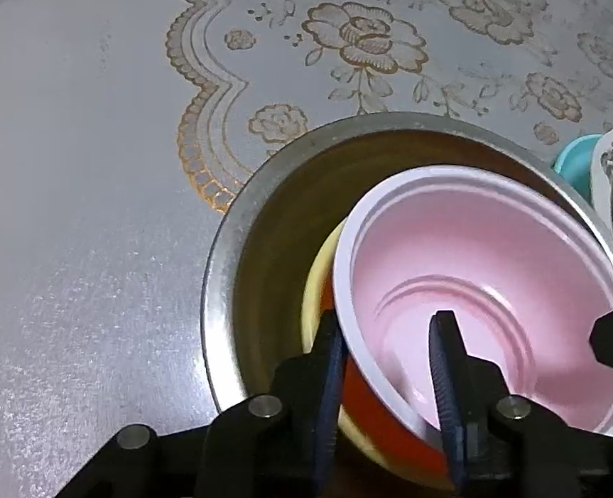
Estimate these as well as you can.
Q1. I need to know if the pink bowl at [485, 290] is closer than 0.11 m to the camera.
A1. No.

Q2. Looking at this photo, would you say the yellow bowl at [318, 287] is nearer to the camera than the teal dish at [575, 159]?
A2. Yes.

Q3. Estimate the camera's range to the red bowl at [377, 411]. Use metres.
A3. About 0.110 m.

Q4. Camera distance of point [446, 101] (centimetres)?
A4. About 26.1 cm.

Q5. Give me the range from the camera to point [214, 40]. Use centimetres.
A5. About 25.1 cm.

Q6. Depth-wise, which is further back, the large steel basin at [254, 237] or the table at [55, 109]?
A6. The table.

